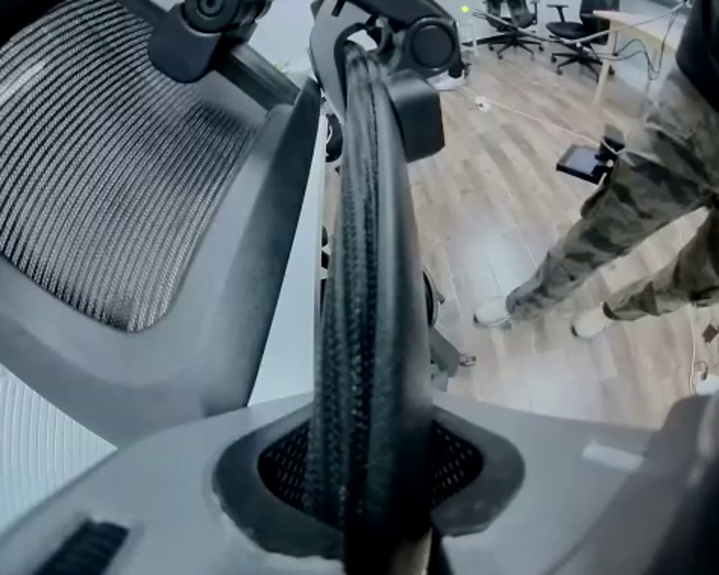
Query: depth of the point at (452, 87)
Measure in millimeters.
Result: The depth is 1666 mm.
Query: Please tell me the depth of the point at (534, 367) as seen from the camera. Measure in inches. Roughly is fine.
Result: Its depth is about 32 in.
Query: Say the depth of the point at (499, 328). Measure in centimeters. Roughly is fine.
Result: It's roughly 93 cm from the lens.
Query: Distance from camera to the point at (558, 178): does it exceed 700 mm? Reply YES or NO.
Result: YES.
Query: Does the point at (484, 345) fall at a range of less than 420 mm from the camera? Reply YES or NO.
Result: NO.
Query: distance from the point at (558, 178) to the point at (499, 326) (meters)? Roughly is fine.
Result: Looks like 0.99 m.
